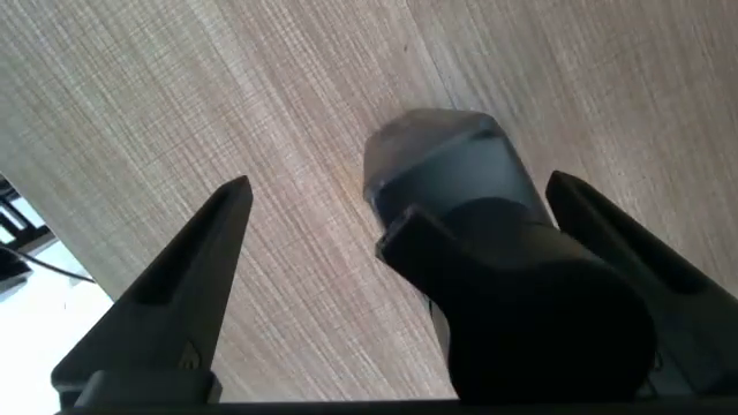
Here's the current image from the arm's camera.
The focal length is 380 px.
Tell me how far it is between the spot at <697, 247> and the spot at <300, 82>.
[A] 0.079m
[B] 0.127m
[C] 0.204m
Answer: C
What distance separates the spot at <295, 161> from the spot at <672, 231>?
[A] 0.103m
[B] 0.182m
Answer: B
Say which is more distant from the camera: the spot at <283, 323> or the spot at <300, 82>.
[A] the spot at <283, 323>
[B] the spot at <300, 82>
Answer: A
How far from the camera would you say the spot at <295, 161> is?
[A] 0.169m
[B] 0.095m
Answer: A
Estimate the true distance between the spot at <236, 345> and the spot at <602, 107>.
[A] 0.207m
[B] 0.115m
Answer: A
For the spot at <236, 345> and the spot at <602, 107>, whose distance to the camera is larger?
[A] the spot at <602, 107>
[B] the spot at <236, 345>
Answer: B
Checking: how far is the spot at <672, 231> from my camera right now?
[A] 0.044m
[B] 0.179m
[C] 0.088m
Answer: B
